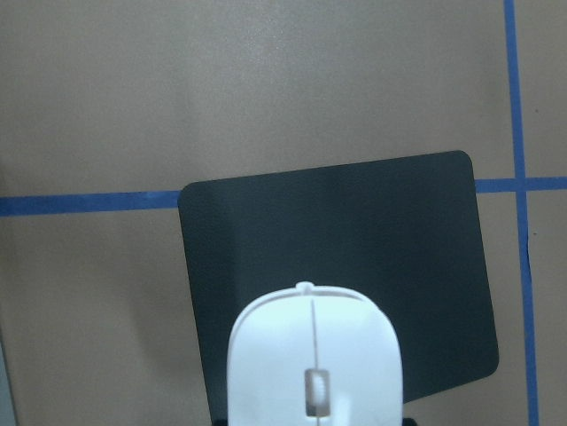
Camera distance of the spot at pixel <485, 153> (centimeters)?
30.4
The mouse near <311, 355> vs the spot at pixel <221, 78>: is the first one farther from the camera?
nope
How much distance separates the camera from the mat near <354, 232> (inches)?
10.7
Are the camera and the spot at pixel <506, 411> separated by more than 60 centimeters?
nope
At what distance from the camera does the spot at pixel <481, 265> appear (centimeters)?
30.0
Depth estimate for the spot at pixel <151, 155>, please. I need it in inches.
9.3
